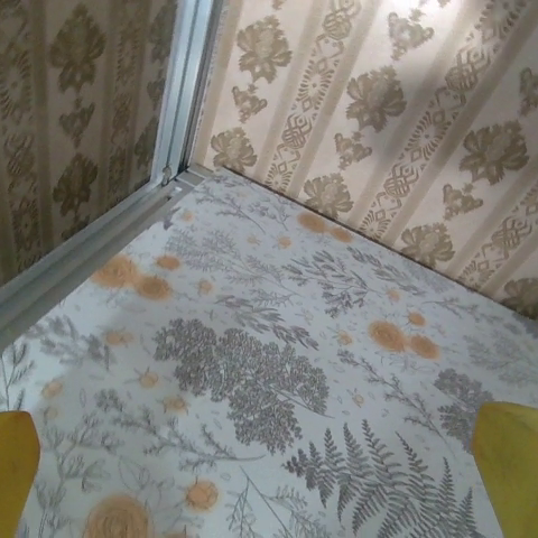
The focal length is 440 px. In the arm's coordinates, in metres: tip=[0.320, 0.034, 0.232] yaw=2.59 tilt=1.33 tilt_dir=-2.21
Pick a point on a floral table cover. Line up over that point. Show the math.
Floral table cover: at (253, 336)
Where the gripper would land: below the picture
Error right in the picture: about 0.071 m
Error up in the picture: about 0.216 m
Picture right, in the arm's axes = (cos(yaw), sin(yaw)) = (cos(2.59), sin(2.59)) = (-0.852, 0.524)
Picture up, in the arm's axes = (-sin(yaw), cos(yaw)) = (-0.524, -0.852)
Move = error right * picture right + error up * picture up = 0.071 * (-0.852, 0.524) + 0.216 * (-0.524, -0.852) = (-0.174, -0.147) m
Target = tip + move = (0.320, 0.034) + (-0.174, -0.147) = (0.146, -0.113) m
Length of the move = sqrt((-0.174)^2 + (-0.147)^2) = 0.228 m
Already lined up (within 0.02 m)? 0.228 >= 0.02, so no
